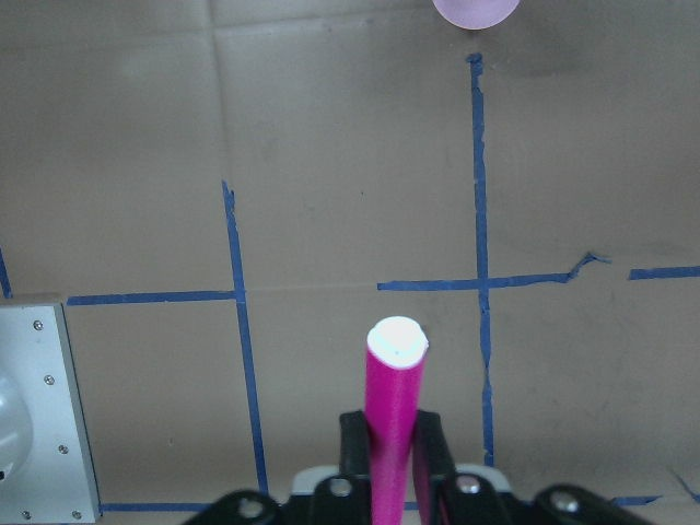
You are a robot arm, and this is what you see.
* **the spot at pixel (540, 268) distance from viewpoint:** 0.477 m.
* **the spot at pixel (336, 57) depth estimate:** 0.456 m.
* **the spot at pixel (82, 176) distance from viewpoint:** 0.494 m.
